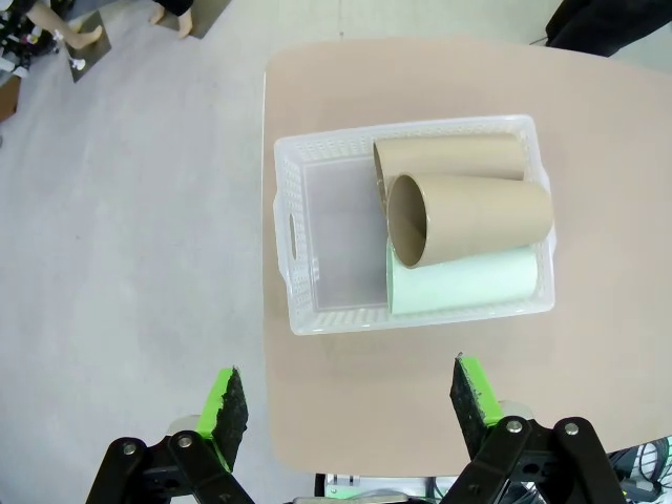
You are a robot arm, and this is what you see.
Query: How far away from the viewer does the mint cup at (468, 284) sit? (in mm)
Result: 363 millimeters
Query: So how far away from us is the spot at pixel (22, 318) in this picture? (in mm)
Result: 1514 millimeters
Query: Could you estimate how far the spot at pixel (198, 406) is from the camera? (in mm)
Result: 1374 millimeters
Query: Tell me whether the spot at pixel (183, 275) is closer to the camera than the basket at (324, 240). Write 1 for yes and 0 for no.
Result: 0
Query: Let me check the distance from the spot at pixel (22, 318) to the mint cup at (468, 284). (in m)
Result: 2.157 meters
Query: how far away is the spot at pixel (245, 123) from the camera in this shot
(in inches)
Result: 52.1 inches
